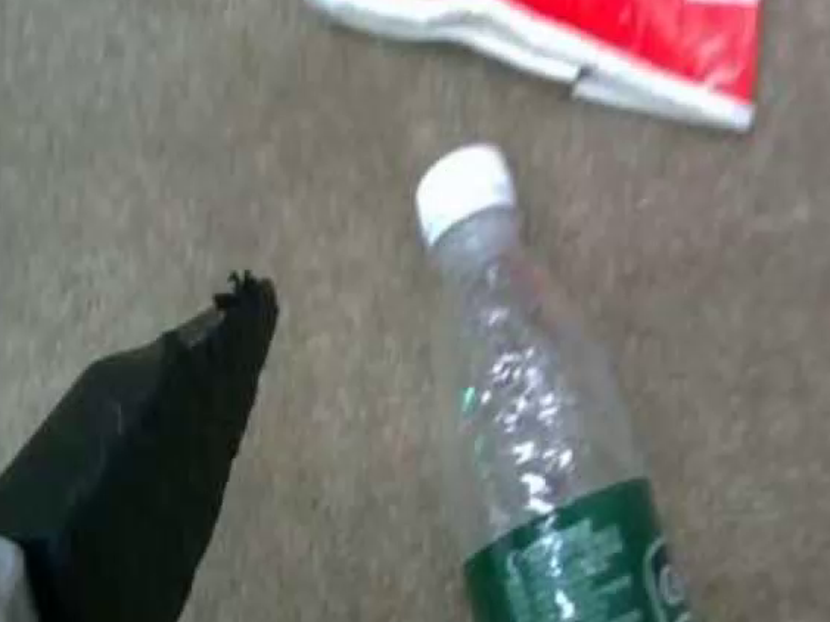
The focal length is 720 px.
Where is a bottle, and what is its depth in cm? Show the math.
Position in the image: (553, 497)
Endpoints: (464, 484), (631, 442)
Size in the image = √((631 − 464)² + (484 − 442)²) = 172 px
Actual size ≈ 5.3 cm
Depth = focal length × actual size ÷ size in the image = 720 × 5.3 ÷ 172 = 22.2 cm
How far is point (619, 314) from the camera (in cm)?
26.8
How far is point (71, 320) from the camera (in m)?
0.279
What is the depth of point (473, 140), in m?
0.282
